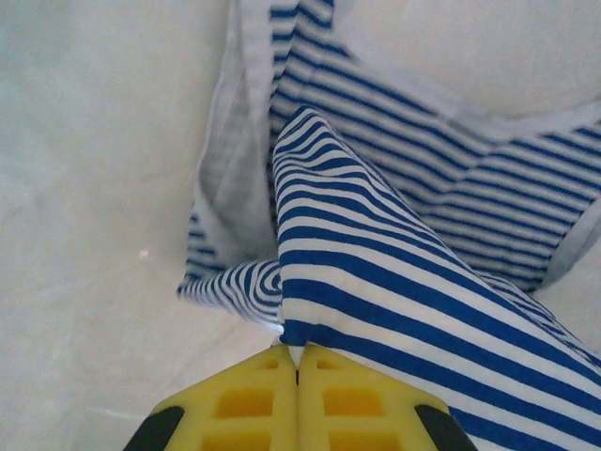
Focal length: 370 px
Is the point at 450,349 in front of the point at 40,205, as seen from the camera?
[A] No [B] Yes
[B] Yes

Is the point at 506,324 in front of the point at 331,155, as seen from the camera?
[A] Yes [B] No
[A] Yes

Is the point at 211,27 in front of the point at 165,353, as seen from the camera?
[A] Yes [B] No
[A] Yes

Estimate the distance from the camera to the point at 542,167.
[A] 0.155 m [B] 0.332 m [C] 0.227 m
[C] 0.227 m

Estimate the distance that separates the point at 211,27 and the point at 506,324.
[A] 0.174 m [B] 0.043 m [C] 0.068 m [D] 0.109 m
[A] 0.174 m

